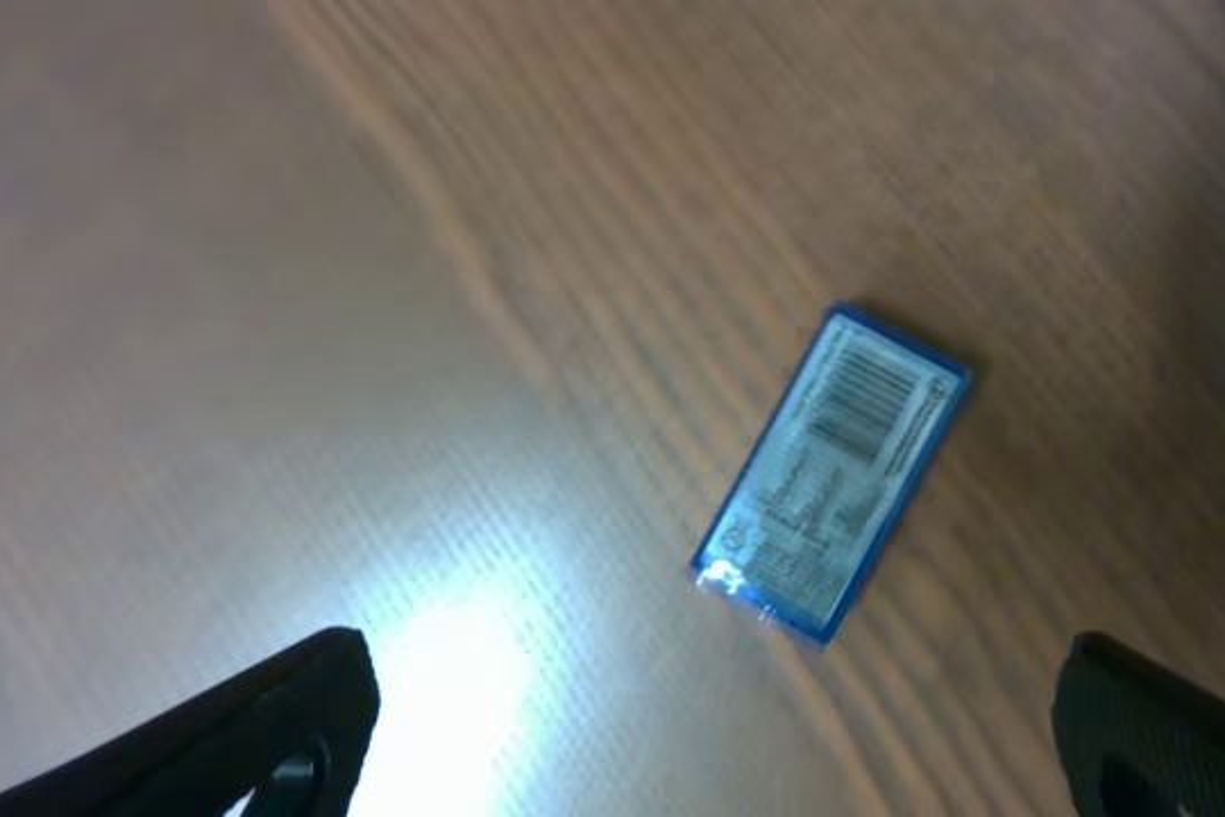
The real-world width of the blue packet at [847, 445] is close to 3.9 centimetres.
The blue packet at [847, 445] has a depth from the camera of 18.5 centimetres.
